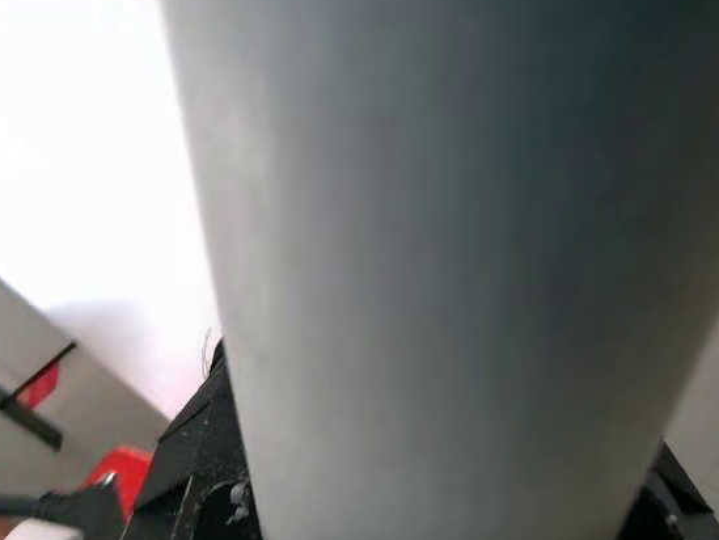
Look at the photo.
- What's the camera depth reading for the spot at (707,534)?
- 2.5 inches
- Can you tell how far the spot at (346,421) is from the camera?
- 2.1 inches
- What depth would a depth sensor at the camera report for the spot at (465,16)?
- 1.5 inches
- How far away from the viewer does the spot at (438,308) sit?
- 1.8 inches
